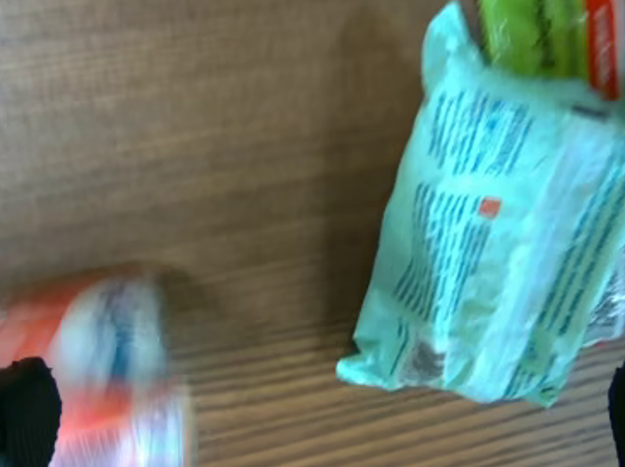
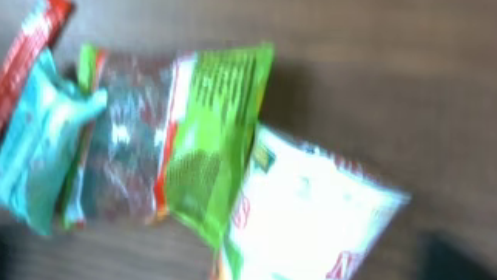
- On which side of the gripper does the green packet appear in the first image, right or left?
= right
